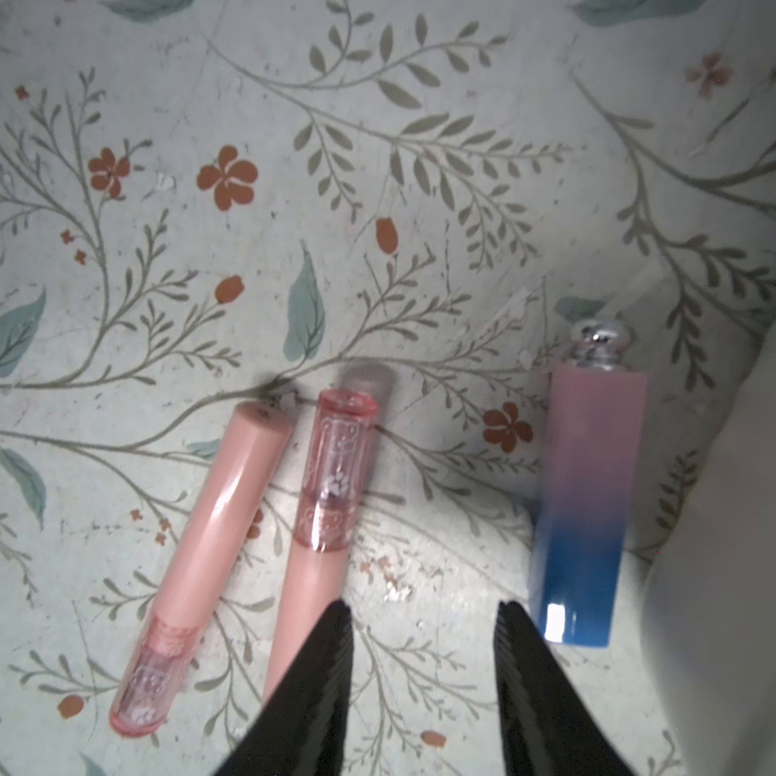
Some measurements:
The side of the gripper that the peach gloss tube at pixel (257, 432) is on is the left.
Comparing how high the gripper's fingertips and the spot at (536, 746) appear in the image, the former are higher.
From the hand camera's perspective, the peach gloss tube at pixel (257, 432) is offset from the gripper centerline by 2.3 centimetres up.
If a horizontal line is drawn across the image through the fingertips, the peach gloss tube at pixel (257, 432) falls above it.
